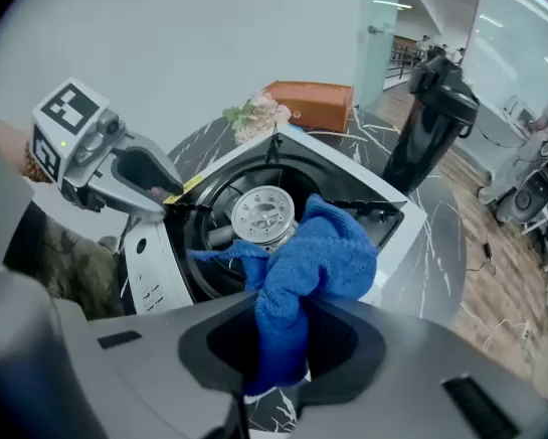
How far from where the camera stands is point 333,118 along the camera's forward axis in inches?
12.26

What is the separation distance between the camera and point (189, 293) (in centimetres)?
13.6

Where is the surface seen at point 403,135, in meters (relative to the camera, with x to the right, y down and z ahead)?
(0.197, -0.130, 0.169)

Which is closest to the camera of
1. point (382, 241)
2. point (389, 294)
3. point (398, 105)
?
point (382, 241)

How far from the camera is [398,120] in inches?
58.86

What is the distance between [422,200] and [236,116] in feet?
1.48

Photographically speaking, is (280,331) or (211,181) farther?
(211,181)

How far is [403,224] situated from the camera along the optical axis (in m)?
0.13

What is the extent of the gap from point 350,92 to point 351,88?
0.03 meters

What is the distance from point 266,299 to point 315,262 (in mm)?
37

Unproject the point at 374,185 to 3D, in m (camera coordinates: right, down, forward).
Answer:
(0.115, -0.039, 0.151)

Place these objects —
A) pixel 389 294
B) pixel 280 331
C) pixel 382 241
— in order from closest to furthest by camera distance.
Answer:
pixel 280 331
pixel 382 241
pixel 389 294

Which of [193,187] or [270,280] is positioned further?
[193,187]

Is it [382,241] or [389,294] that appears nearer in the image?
[382,241]

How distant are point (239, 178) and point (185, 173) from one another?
261 mm

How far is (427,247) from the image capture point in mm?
174

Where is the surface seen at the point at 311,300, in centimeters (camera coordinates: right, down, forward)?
(2.2, 5.1, 8.7)

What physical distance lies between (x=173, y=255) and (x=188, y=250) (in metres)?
0.02

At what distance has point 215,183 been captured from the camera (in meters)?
0.20

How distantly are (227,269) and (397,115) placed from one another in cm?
281.4

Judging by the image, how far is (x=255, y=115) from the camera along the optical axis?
292mm

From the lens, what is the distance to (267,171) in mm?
192

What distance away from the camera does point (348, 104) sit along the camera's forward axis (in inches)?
11.33
